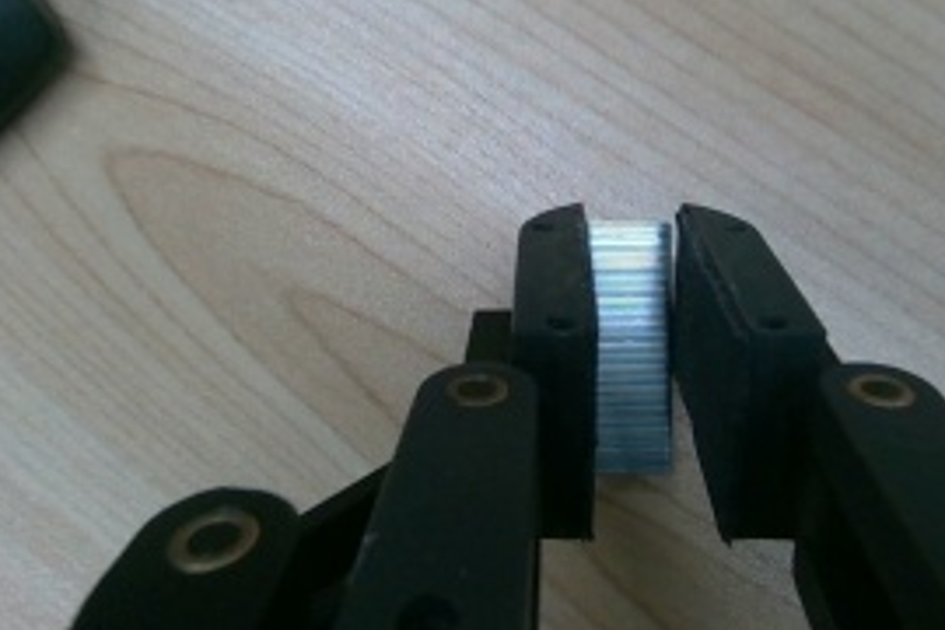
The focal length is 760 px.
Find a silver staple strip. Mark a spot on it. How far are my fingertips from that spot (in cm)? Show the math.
Where the fingertips would meet: pixel (625, 264), depth ≈ 11.2 cm
Silver staple strip: pixel (624, 243), depth ≈ 9.6 cm
Ahead = object depth - fingertip depth = 9.6 - 11.2 = -1.6 cm
Right of the fingertips ≈ -0.1 cm
Down from the fingertips ≈ -0.4 cm
Straight-line distance = sqrt(ahead^2 + right^2 + down^2) = sqrt((-1.6)^2 + (-0.1)^2 + (-0.4)^2) = 1.7 cm
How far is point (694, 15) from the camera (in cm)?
12.9
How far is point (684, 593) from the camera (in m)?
0.11
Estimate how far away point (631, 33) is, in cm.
12.8
